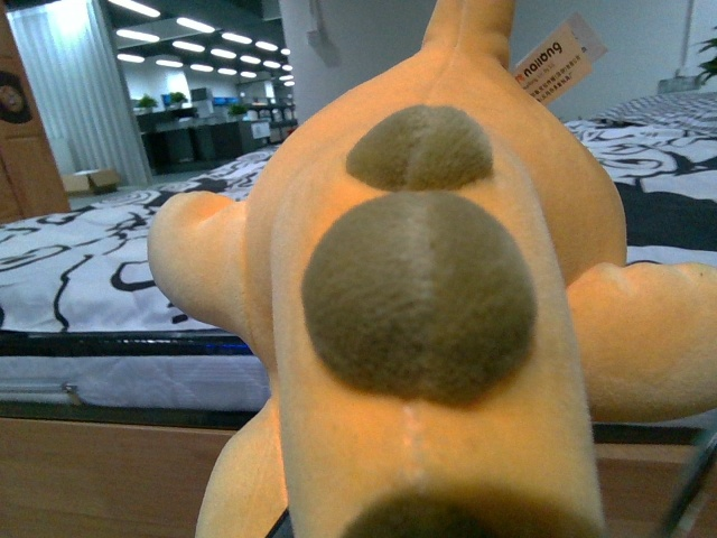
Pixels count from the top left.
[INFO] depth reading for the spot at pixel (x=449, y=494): 81 mm
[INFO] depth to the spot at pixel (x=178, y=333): 358 mm
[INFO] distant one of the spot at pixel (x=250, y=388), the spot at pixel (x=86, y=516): the spot at pixel (x=86, y=516)
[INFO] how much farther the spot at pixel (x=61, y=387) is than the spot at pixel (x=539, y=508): 309 mm
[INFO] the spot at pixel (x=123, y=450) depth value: 394 mm
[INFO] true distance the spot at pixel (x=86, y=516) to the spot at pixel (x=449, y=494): 497 mm
